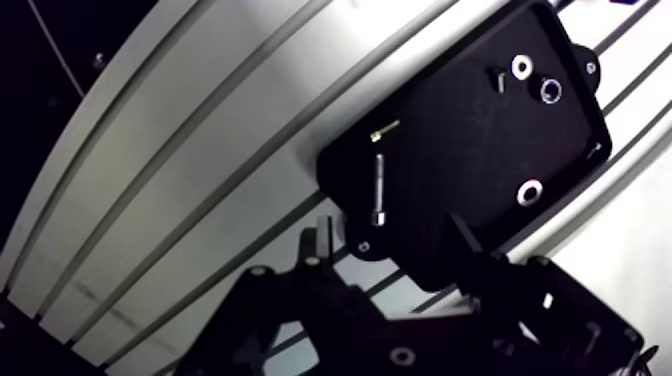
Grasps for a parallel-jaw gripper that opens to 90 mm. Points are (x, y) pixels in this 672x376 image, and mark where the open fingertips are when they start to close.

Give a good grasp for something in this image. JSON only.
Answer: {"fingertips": [[532, 114], [548, 60]]}

